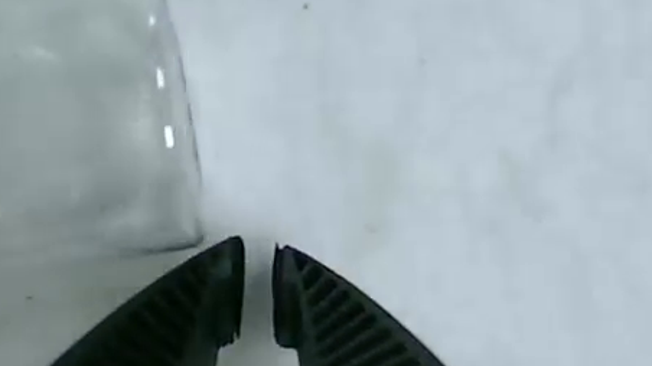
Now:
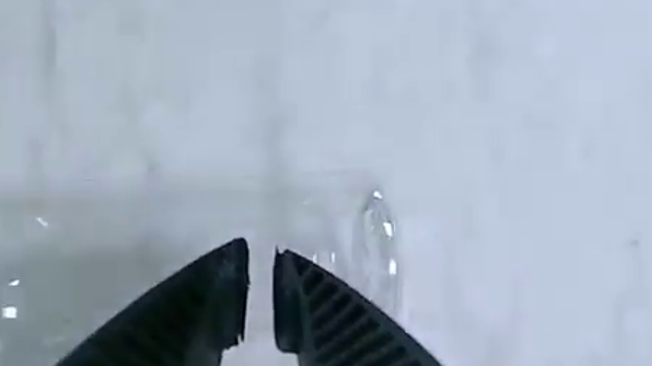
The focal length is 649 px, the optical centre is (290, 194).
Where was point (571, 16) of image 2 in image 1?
out of view
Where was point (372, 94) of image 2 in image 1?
out of view
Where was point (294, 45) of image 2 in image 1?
out of view
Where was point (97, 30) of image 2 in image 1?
out of view
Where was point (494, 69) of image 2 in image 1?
out of view
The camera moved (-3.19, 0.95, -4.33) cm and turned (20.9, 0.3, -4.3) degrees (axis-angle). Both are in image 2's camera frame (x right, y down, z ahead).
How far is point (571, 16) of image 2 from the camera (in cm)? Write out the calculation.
Same point in image 1: out of view, so can't triangulate
Depth ≈ 23.7 cm
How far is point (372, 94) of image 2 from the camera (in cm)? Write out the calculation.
Same point in image 1: out of view, so can't triangulate
Depth ≈ 21.4 cm
